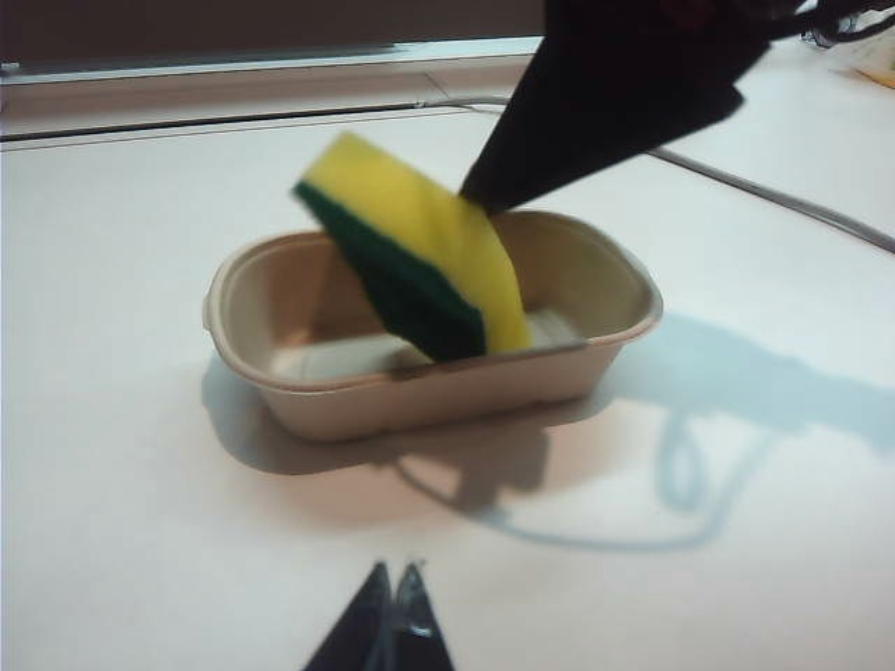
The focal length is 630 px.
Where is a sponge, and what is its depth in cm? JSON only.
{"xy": [421, 245], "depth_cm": 20.5}
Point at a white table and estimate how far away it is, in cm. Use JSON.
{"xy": [127, 531], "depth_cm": 22.8}
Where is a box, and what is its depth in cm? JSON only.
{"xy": [421, 399], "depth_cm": 24.5}
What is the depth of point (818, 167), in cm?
51.0
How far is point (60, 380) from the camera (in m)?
0.285
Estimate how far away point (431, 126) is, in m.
0.536
